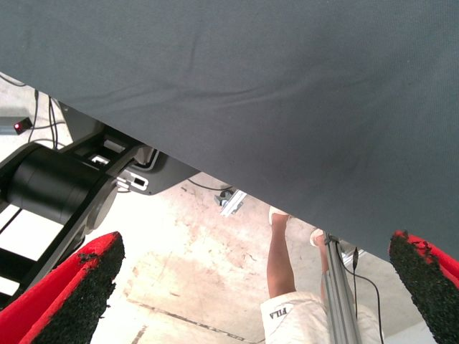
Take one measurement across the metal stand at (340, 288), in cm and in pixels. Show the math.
Actual size ≈ 8.0 cm
Edges: (326, 292), (349, 287)
Size in pixels = √((349 − 326)² + (292 − 287)²) = 24 px
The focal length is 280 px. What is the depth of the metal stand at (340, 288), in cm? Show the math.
Depth = focal length × actual size ÷ size in pixels = 280 × 8.0 ÷ 24 = 93.3 cm
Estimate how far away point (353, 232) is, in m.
0.29
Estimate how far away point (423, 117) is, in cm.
21.1
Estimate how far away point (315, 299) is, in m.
0.91
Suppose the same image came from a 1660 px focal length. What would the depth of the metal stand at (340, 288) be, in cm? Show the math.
Depth = focal length × actual size ÷ size in pixels = 1660 × 8.0 ÷ 24 = 553.3 cm
